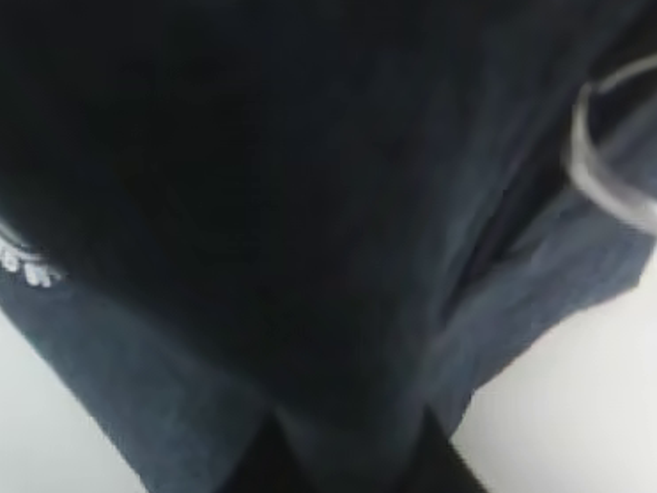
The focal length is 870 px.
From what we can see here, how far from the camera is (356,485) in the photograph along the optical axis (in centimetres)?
10.1

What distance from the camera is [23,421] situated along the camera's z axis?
0.21 m

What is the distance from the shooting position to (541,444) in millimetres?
210

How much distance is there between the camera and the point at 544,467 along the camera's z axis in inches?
8.19

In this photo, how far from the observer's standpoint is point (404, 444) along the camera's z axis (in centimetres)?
10.0

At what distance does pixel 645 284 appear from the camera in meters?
0.22

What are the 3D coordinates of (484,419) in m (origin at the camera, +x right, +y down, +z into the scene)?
(0.038, 0.042, 0.212)

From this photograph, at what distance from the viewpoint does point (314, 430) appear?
102mm

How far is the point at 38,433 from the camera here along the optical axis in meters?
0.21

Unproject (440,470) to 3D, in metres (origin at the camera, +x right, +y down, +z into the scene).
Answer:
(0.012, 0.024, 0.095)

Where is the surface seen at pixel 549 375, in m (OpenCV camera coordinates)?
(0.054, 0.031, 0.214)

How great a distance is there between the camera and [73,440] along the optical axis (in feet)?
0.70
